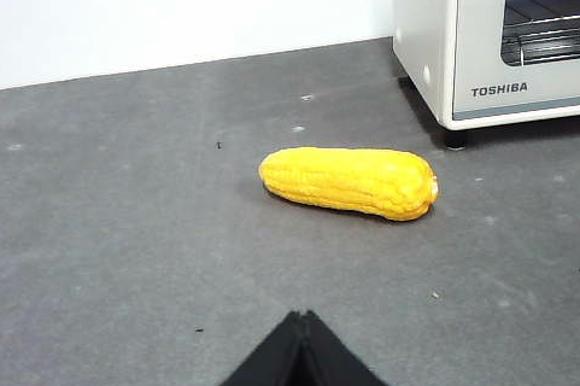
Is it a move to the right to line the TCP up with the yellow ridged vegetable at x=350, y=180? yes
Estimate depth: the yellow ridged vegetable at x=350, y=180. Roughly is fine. 37cm
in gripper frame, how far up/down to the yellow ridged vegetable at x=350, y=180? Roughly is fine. 3cm down
